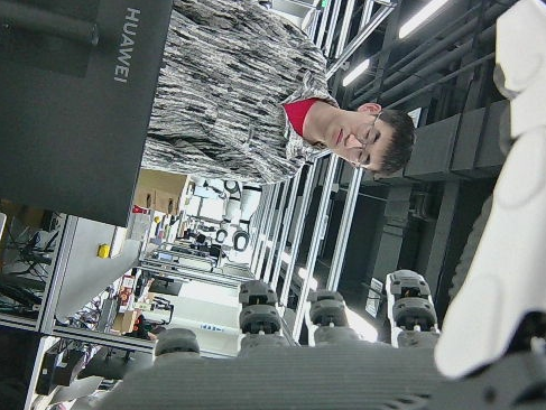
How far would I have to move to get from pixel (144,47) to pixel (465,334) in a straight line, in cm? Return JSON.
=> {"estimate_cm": 74.3}
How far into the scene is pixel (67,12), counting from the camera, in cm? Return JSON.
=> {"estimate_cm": 75.3}
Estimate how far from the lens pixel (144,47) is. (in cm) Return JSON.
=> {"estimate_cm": 75.7}
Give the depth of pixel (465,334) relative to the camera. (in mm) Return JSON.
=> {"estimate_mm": 95}
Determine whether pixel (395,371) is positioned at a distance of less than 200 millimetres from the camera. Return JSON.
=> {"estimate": true}
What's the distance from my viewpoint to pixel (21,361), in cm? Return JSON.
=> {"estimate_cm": 213.9}
